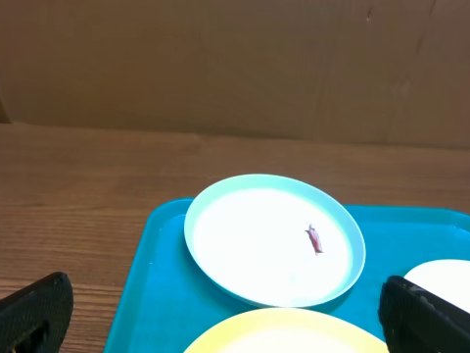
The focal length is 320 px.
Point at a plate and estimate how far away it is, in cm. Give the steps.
Position in the image: (274, 235)
Edge pixels: (186, 240), (363, 240)
Span in the image = 363 - 186 = 177 px
True span ≈ 18.1 cm
Distance = focal length · true span / span in the image = 320 · 18.1 / 177 = 32.7 cm
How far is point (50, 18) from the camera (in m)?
0.55
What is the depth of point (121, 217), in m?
0.39
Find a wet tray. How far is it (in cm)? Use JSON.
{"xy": [173, 304], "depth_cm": 28.0}
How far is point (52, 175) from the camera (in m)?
0.46
